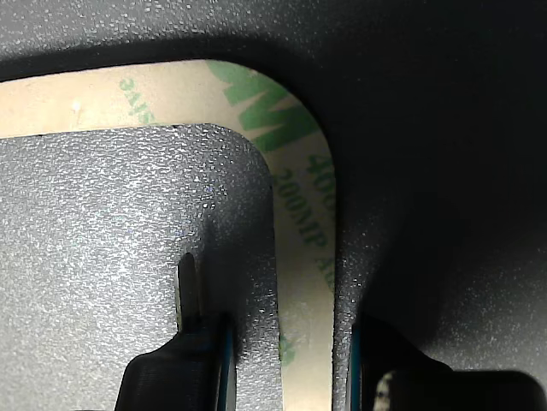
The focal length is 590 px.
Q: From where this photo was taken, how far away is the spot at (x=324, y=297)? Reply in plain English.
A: The spot at (x=324, y=297) is at a depth of 11.7 centimetres.
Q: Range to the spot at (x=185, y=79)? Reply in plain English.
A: From the look of it, the spot at (x=185, y=79) is 9.7 centimetres from the camera.
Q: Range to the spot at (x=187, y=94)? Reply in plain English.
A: The distance from the camera to the spot at (x=187, y=94) comes out to 9.8 centimetres.
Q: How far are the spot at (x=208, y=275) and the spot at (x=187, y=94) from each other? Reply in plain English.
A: Between the spot at (x=208, y=275) and the spot at (x=187, y=94), the distance is 3.9 centimetres.
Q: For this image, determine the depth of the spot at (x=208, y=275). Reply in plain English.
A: The picture puts the spot at (x=208, y=275) at a depth of 12.0 centimetres.
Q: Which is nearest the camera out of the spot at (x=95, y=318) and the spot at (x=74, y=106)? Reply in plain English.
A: In the comparison between the spot at (x=95, y=318) and the spot at (x=74, y=106), the closer to the camera is the spot at (x=74, y=106).
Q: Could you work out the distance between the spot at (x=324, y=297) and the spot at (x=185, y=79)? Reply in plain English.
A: Taking depth into account, the spot at (x=324, y=297) and the spot at (x=185, y=79) are 5.1 centimetres apart.
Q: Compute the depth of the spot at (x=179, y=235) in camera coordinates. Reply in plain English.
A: From the viewpoint of this photo, the spot at (x=179, y=235) is 11.6 centimetres away.
